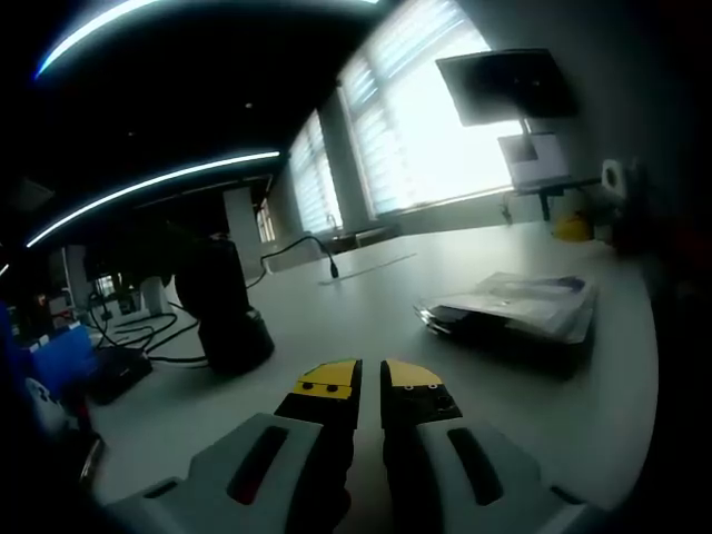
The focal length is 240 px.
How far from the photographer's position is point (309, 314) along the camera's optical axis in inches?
16.25

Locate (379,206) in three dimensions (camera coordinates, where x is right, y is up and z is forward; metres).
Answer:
(0.177, 0.537, 2.346)

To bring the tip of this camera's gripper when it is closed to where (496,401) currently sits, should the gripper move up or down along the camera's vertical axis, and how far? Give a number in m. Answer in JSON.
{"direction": "down", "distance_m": 0.037}

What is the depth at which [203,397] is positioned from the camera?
173mm

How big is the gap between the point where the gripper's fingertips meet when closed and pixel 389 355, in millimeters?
97

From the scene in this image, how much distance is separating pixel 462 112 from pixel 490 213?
75.7cm

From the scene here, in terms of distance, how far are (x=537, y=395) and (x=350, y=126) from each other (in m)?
2.71

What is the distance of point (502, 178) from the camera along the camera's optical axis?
1.20 meters

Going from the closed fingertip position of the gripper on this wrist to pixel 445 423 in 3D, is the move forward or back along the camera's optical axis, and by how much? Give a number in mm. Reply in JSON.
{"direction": "back", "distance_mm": 68}

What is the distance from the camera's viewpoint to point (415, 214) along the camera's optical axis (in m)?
1.93

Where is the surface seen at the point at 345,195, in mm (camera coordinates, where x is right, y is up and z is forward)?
(-207, 778, 2787)

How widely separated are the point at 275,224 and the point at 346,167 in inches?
146.66

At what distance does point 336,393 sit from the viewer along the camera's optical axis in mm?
81

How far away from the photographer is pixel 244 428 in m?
0.05

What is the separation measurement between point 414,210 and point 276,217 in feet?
14.62

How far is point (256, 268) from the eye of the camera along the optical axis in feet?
3.82

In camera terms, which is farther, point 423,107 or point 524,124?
point 423,107

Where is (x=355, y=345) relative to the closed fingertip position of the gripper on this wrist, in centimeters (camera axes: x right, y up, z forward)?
(-0.5, -4.4, 12.3)

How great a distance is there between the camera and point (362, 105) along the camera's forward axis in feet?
6.76

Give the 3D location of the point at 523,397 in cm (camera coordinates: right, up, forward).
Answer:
(9.9, -8.5, 10.0)

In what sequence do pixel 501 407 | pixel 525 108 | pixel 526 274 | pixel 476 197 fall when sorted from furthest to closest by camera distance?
pixel 476 197, pixel 525 108, pixel 526 274, pixel 501 407

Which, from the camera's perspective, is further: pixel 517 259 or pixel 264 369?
pixel 517 259

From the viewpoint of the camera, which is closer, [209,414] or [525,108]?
[209,414]

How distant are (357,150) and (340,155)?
1.098ft

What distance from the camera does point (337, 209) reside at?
312.1 centimetres

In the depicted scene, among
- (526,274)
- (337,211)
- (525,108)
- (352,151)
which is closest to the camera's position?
(526,274)

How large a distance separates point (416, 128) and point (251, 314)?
186.3cm
